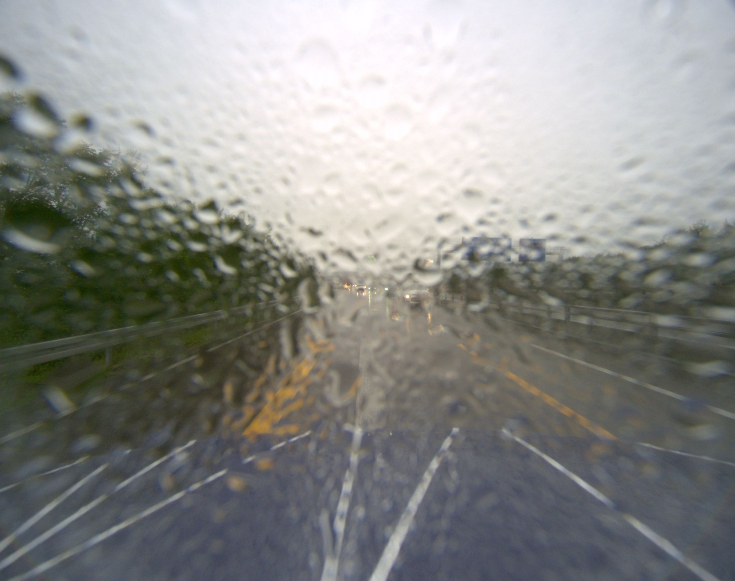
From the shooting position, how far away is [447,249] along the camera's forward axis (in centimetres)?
5129

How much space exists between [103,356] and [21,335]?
386 centimetres

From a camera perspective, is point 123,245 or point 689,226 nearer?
point 123,245

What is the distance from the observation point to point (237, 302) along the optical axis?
1923cm

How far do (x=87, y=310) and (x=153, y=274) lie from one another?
100 inches

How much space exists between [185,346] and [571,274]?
59.8 metres

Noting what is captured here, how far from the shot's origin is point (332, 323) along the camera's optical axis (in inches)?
479

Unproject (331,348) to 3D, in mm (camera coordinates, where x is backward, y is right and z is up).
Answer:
(-7429, -976, -1538)

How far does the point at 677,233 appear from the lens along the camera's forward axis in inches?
1390

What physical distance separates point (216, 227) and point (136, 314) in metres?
6.29

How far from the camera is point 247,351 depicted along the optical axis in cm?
728

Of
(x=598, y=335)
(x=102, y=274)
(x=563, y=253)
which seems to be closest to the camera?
(x=598, y=335)

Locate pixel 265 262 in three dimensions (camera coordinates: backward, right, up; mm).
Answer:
(-24598, -9111, 2431)

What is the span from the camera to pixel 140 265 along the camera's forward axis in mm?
10627

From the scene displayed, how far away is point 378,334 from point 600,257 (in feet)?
187

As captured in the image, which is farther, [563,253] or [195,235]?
[563,253]

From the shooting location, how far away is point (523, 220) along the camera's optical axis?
51.5m

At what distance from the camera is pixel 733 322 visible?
31.2ft

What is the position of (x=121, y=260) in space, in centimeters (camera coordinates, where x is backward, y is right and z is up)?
(-997, -895, 109)

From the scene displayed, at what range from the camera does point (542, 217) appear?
50898mm

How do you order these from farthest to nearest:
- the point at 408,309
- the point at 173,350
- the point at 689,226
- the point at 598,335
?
the point at 689,226
the point at 408,309
the point at 173,350
the point at 598,335

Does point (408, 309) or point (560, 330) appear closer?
point (560, 330)

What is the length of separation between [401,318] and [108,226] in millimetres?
12776
